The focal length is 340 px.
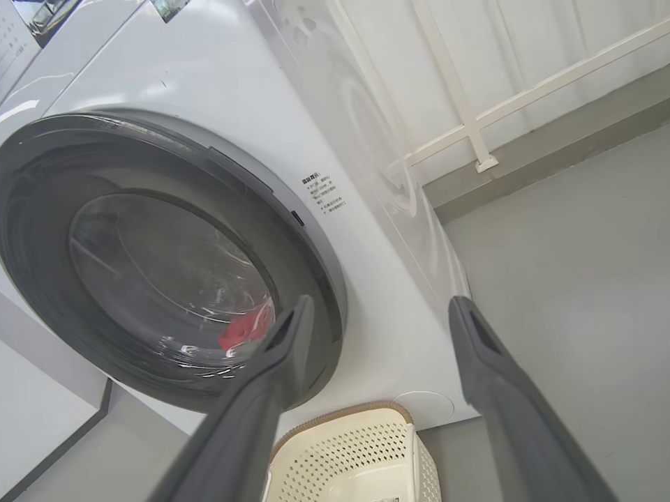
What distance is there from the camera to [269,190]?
0.35m

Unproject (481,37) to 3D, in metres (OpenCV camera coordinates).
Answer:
(0.428, -0.629, 0.948)

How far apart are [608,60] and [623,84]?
17.2 centimetres

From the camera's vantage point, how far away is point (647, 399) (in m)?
0.42

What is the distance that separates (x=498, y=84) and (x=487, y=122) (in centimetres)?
13.0

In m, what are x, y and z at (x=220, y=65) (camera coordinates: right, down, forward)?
(-0.105, -0.171, 0.321)

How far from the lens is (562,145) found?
3.061 feet

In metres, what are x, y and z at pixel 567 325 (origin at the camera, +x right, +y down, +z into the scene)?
(0.419, 0.135, 0.577)

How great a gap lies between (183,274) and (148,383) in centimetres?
18.7

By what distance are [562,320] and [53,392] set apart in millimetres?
1775

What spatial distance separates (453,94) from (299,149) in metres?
0.83

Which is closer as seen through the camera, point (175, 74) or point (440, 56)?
point (175, 74)

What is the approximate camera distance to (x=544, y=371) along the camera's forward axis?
0.54 m

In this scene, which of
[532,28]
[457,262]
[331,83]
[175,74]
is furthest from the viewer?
[532,28]

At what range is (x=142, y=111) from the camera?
1.186ft

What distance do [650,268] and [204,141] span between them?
0.74m

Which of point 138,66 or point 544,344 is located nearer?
point 138,66

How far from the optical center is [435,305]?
1.430ft

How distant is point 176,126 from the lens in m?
0.36

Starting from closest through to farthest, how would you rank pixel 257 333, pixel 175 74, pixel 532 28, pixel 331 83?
pixel 175 74, pixel 331 83, pixel 257 333, pixel 532 28

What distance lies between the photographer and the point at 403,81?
1025 mm

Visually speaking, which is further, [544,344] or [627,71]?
[627,71]

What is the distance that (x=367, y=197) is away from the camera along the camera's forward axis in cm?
37.7
